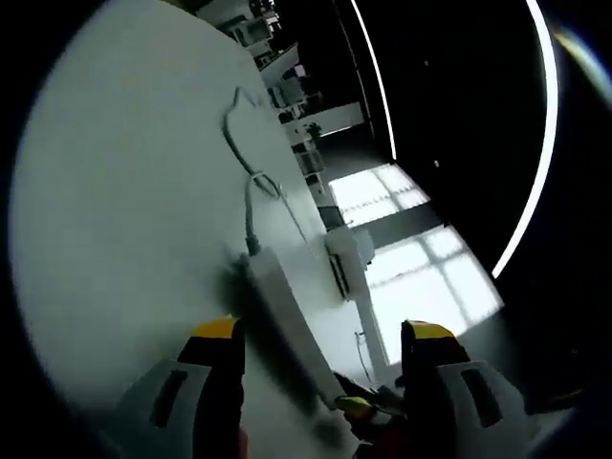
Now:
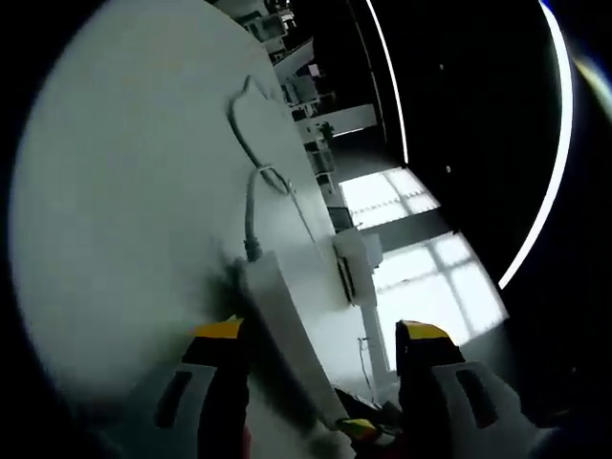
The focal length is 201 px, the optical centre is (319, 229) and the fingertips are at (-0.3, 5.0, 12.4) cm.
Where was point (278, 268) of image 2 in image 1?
[278, 261]
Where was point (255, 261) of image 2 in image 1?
[256, 255]
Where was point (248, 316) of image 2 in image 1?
[249, 310]
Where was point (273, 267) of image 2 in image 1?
[272, 259]
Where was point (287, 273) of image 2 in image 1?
[285, 268]
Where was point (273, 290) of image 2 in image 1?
[275, 281]
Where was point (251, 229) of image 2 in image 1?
[250, 226]
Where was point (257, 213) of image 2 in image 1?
[254, 213]
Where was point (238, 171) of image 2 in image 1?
[234, 174]
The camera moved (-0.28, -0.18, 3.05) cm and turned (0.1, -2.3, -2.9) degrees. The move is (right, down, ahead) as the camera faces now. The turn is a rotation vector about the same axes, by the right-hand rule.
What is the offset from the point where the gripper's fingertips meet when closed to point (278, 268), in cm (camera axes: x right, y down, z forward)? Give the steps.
Same point in image 1: (278, 261)
Lens distortion: small
Without the rotation = (278, 261) rotated by (-0.1, 2.3, 2.9) degrees = (285, 259)
Shift in y = 259 - 268 = -9 px, too small to triangulate
Depth ≈ 13.4 cm
Right of the camera = (x - centre x) · depth / focal length = (278 - 319) · 13.4 / 201 = -2.7 cm
Down from the camera = (y - centre y) · depth / focal length = (268 - 229) · 13.4 / 201 = 2.6 cm
From the fingertips = (right, down, depth) - fingertips = (-2.7, 2.6, 13.4) - (-0.3, 5.0, 12.4) = (-2.4, -2.4, 1.0) cm
Between the fingers? no
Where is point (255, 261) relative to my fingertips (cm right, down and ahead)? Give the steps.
Same point in image 1: (256, 255)
Lens distortion: small
Without the rotation = (256, 255) rotated by (-0.1, 2.3, 2.9) degrees = (264, 252)
Shift in x = 264 - 255 = 9 px, too small to triangulate
Depth ≈ 13.8 cm
Right of the camera ≈ -4.6 cm
Down from the camera ≈ 2.3 cm
From the fingertips = (right, down, depth) - fingertips = (-4.6, 2.3, 13.8) - (-0.3, 5.0, 12.4) = (-4.3, -2.7, 1.4) cm
Between the fingers? no
